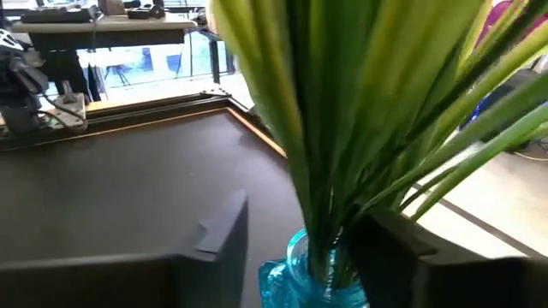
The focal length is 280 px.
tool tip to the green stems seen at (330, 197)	1 in
